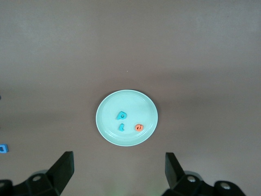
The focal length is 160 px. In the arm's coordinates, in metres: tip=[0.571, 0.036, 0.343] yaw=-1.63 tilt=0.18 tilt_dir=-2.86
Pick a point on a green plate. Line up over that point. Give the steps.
Green plate: at (110, 107)
Spot straight below the gripper: (120, 86)
Error right in the image ≈ -0.033 m
Error up in the image ≈ -0.064 m
Image right, in the arm's axes = (cos(yaw), sin(yaw)) = (cos(-1.63), sin(-1.63)) = (-0.059, -0.998)
Image up, in the arm's axes = (-sin(yaw), cos(yaw)) = (0.998, -0.059)
Move = error right × image right + error up × image up = -0.033 × (-0.059, -0.998) + (-0.064) × (0.998, -0.059) = (-0.062, 0.037) m
Target = tip + move = (0.571, 0.036) + (-0.062, 0.037) = (0.509, 0.073) m
Length of the move = √((-0.062)² + 0.037²) = 0.072 m
Already lined up (within 0.02 m)? 0.072 ≥ 0.02, so no
